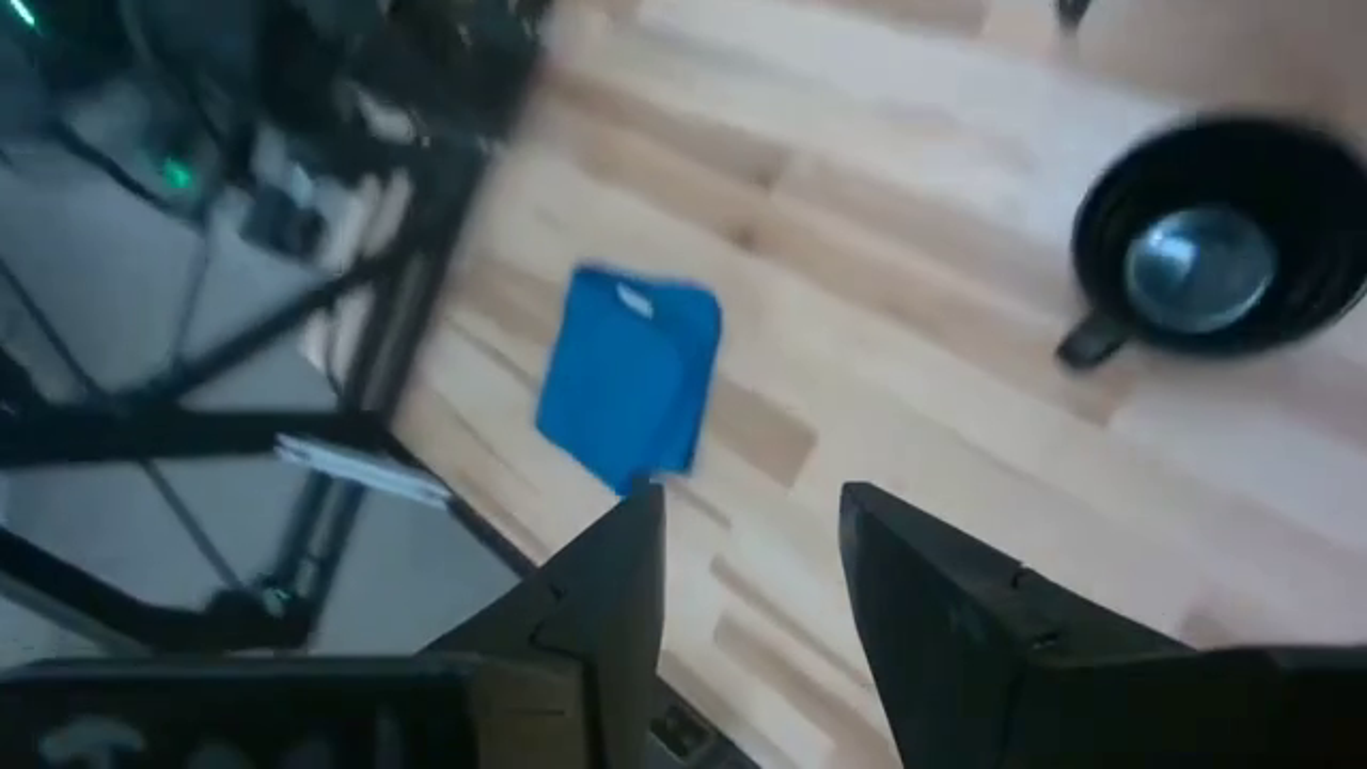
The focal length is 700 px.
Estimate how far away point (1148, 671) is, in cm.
4.5
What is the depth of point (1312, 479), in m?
0.347
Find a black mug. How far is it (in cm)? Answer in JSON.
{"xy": [1261, 167], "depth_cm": 31.8}
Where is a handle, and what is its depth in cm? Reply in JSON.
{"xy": [1098, 338], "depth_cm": 34.1}
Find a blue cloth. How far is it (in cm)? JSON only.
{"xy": [629, 377], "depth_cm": 55.0}
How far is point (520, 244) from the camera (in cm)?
62.9
